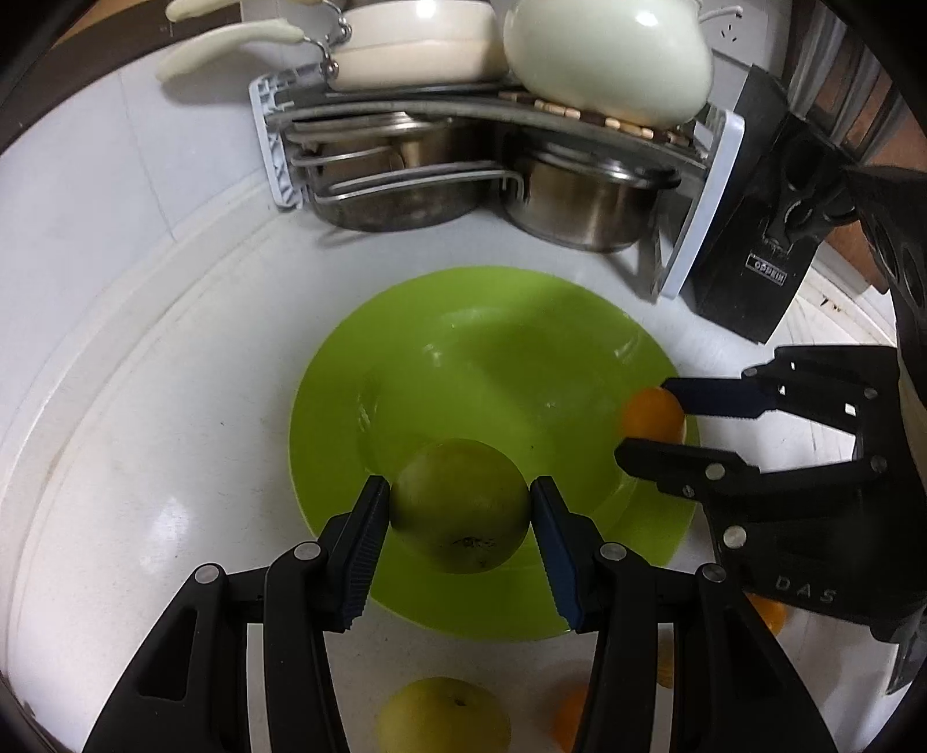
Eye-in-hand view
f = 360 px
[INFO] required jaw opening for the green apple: 0.044m
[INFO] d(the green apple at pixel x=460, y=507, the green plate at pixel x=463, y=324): 0.146m
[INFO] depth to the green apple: 0.100m
